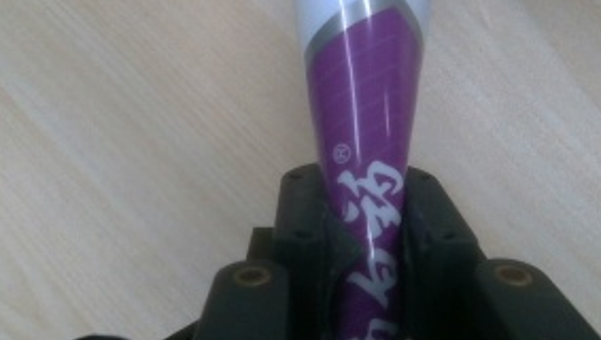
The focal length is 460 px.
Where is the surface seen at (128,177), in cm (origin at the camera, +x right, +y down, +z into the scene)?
(-5.8, 0.3, 15.8)

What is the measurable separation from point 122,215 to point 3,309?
0.188ft

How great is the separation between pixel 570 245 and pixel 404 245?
0.281ft

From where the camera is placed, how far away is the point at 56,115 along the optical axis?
16.1 cm

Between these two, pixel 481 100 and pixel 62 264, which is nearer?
pixel 481 100

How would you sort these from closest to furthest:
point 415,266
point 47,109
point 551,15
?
point 415,266, point 551,15, point 47,109

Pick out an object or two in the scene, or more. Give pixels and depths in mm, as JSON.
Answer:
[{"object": "toothpaste tube", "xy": [362, 115], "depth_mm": 84}]

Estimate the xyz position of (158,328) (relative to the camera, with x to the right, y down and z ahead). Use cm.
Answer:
(-4.9, 5.4, 15.9)

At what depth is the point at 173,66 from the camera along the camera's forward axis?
155 mm

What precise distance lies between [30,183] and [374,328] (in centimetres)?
13.7

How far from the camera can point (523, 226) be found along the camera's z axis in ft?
0.463

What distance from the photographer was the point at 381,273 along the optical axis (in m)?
0.082

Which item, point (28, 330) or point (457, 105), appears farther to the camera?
point (28, 330)

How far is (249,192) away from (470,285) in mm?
94

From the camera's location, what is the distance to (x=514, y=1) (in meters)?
0.140

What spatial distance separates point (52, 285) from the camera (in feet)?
0.536

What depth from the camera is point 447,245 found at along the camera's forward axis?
71 mm

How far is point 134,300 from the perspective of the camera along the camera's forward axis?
0.523ft
